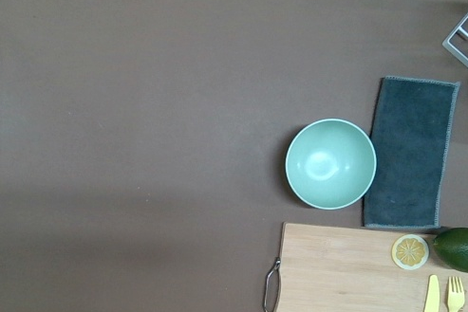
If the lemon slice located at (409, 249) were set centered on the green bowl located at (331, 158), would some of the green bowl located at (331, 158) still show around it when seen from above? Yes
If the robot turned its wrist camera as little as possible so that the lemon slice located at (409, 249) ended up dead centre, would it turn right or left? Right
Which is more likely to get stuck when fed through a small hole, the green bowl located at (331, 158) or the lemon slice located at (409, 249)? The green bowl
If a marble started at the green bowl located at (331, 158) and rolled straight toward the right edge of the photo, would it cross the photo's centre line? No
Viewed in portrait after a clockwise quarter-turn, does the wooden cutting board located at (359, 305) lie toward the bottom or top? Bottom
